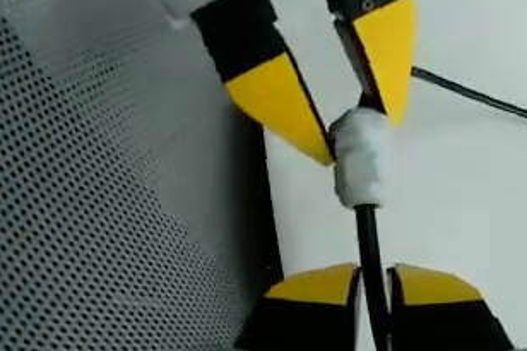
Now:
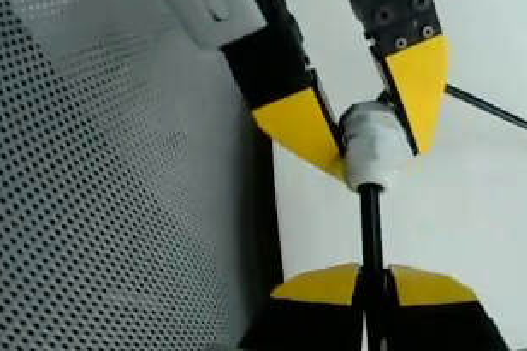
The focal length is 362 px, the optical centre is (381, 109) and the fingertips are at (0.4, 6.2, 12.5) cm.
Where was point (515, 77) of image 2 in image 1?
[505, 58]
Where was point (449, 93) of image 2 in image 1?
[437, 83]
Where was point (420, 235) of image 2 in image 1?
[415, 226]
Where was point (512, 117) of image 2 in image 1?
[504, 104]
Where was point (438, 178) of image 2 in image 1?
[432, 167]
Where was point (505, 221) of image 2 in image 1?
[502, 206]
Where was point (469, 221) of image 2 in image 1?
[465, 209]
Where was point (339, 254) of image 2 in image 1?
[334, 248]
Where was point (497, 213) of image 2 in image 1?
[493, 198]
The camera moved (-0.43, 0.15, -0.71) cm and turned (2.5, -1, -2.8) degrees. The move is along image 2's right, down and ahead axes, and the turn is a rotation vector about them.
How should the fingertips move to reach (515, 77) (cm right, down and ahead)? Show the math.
In image 1: (505, 58)
Lens distortion: small
With the camera's turn undone = (505, 58) rotated by (-2.5, 1, 2.8) degrees = (513, 80)
Parallax in y = 80 - 77 = 3 px, too small to triangulate
Estimated depth ≈ 31.8 cm
Right of the camera ≈ 12.4 cm
Down from the camera ≈ -2.9 cm
From the fingertips = (right, down, depth) - fingertips = (12.4, -2.9, 31.8) - (0.4, 6.2, 12.5) = (12.0, -9.1, 19.3) cm
Between the fingers? no
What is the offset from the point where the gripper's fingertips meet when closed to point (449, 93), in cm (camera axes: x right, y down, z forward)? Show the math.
In image 1: (437, 83)
Lens distortion: small
With the camera's turn undone = (437, 83) rotated by (-2.5, 1, 2.8) degrees = (444, 102)
Parallax in y = 102 - 93 = 9 px, too small to triangulate
Estimated depth ≈ 29.0 cm
Right of the camera = (x - centre x) × depth / focal length = (449 - 381) × 29.0 / 362 = 5.4 cm
Down from the camera = (y - centre y) × depth / focal length = (93 - 109) × 29.0 / 362 = -1.3 cm
From the fingertips = (right, down, depth) - fingertips = (5.4, -1.3, 29.0) - (0.4, 6.2, 12.5) = (5.0, -7.5, 16.5) cm
Between the fingers? no
